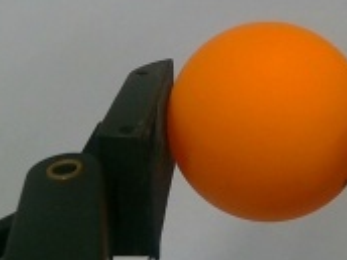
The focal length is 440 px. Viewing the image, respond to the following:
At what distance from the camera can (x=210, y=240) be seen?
0.767 ft

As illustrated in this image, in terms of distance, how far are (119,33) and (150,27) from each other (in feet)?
0.063

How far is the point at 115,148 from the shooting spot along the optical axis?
0.252ft

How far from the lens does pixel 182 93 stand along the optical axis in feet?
0.298

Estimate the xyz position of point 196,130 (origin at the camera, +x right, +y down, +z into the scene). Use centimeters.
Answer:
(0.5, 0.0, 8.7)

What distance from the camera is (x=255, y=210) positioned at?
0.089m

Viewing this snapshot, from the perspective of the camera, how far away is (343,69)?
3.47 inches

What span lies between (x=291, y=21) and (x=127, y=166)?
0.237 meters

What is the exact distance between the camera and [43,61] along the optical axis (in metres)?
0.263

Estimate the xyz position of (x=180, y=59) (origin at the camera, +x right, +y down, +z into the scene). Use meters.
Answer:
(0.005, -0.044, 0.269)

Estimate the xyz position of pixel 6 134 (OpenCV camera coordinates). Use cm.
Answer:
(-8.9, 0.2, 24.7)

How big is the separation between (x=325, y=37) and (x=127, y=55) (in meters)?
0.131

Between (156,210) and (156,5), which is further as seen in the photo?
(156,5)

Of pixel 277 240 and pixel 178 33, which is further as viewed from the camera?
pixel 178 33

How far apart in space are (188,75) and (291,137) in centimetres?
2.5

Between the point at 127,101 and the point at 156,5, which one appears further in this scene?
the point at 156,5

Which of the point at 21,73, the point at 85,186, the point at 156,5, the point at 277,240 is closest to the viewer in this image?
the point at 85,186

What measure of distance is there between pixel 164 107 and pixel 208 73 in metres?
0.013

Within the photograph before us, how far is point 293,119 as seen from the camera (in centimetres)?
8.1

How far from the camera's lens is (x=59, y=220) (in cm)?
6.4

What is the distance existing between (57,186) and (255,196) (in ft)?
0.123

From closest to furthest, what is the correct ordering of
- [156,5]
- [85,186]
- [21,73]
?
[85,186], [21,73], [156,5]

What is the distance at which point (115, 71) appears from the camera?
0.263m
